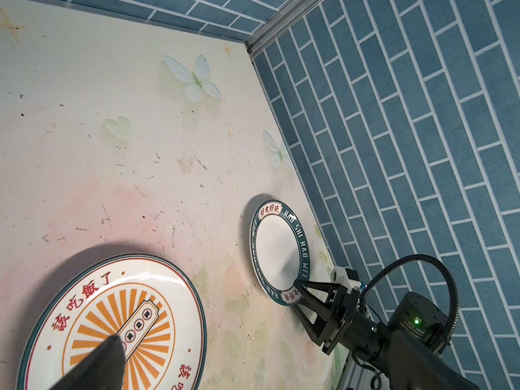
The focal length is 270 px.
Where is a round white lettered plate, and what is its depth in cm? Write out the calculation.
Location: (133, 298)
Endpoints: (33, 331), (206, 331)
Apparent size = 206 - 33 = 173 px
Real size ~ 17.7 cm
Depth = focal length * real size / apparent size = 270 * 17.7 / 173 = 27.6 cm
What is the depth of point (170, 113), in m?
0.42
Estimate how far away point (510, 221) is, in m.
0.52
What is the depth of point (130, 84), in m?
0.38
